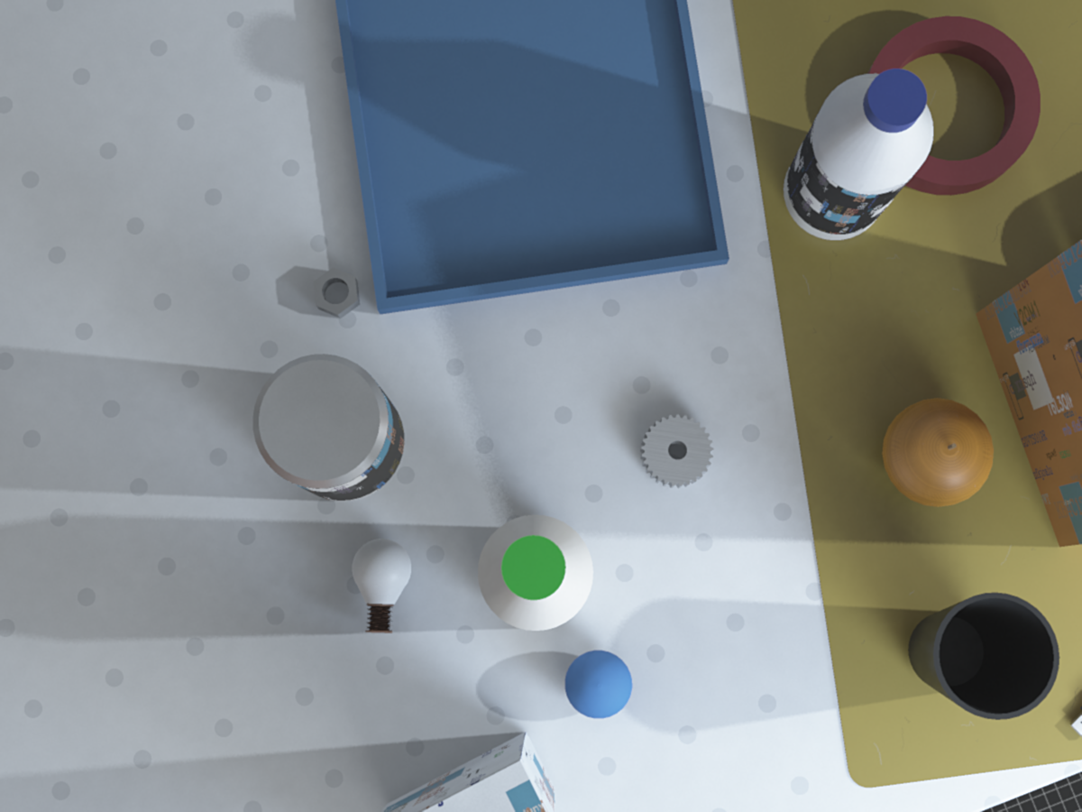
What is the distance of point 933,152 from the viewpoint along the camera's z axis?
101.7cm

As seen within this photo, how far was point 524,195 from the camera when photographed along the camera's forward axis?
1013mm

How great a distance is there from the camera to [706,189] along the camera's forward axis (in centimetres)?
100.4

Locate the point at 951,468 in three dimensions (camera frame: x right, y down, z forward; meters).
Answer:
(0.235, 0.036, 0.935)

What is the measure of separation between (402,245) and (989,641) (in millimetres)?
425

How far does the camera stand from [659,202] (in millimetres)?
1012

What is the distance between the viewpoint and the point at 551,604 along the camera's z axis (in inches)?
32.09

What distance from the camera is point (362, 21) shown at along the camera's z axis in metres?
1.027

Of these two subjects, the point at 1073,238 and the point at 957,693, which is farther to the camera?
the point at 1073,238

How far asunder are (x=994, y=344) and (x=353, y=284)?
389 millimetres

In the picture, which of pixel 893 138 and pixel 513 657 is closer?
pixel 893 138

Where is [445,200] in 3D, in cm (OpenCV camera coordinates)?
(-5.9, -12.7, 101.2)

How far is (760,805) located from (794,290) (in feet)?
1.019

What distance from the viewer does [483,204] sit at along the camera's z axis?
1.012m

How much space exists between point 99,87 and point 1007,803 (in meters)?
1.362

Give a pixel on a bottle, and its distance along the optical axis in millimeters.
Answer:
(535,572), 757 millimeters

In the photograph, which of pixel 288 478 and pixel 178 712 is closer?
pixel 288 478

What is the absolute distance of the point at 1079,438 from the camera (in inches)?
35.16

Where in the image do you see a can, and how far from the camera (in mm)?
(328, 428), 887 mm
